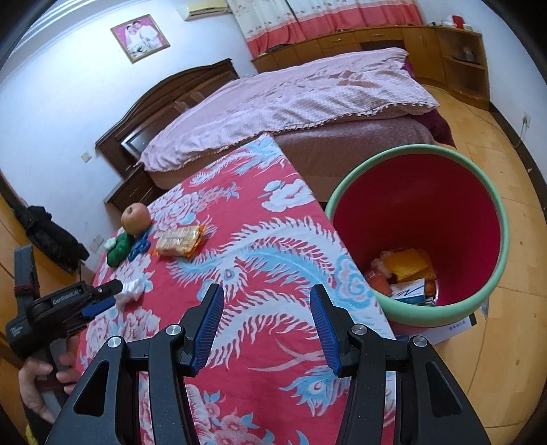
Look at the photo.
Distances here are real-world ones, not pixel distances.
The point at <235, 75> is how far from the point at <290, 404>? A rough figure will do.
~318 cm
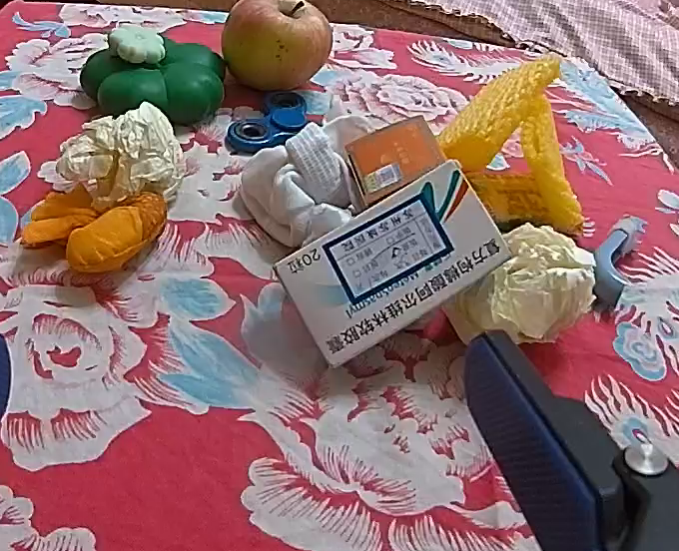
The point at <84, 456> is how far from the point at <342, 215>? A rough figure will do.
~15 cm
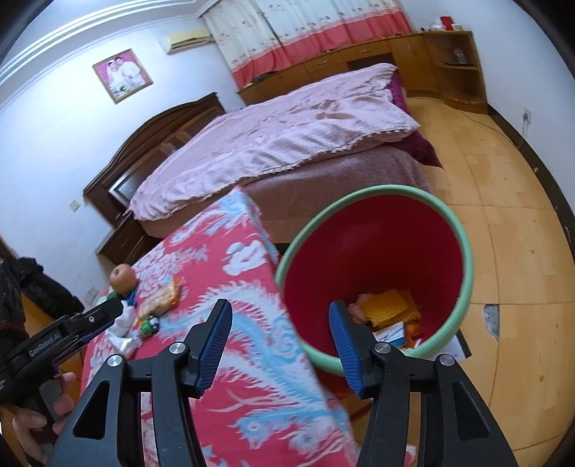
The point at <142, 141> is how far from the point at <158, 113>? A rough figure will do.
~44 cm
